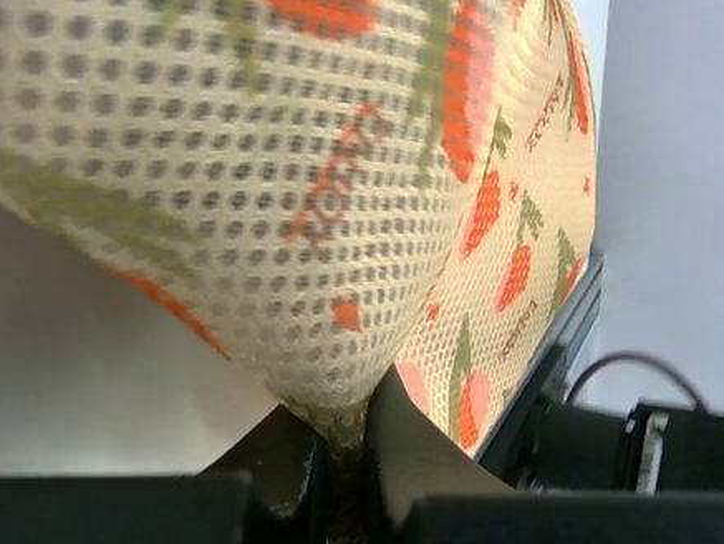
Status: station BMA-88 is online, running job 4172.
Q1. If you measured from the camera, would the spot at x=310, y=97 or the point at x=439, y=360 be closer?
A1. The spot at x=310, y=97.

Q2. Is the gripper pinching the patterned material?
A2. Yes, the material is pinched between the gripper's jaws.

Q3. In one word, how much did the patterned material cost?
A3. Unknown

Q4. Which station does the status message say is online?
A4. Station BMA-88

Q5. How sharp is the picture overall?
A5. Soft and somewhat blurry.

